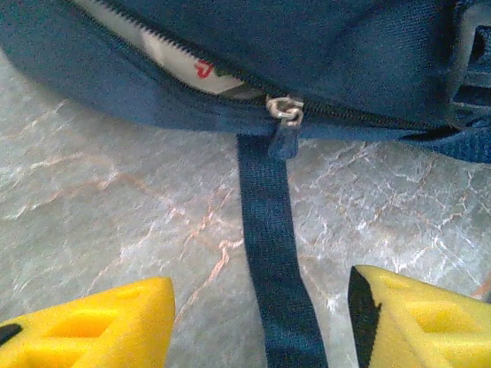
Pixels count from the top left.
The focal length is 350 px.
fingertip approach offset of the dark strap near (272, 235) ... 0.062 m
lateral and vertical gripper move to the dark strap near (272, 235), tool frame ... right by 0.005 m and down by 0.032 m
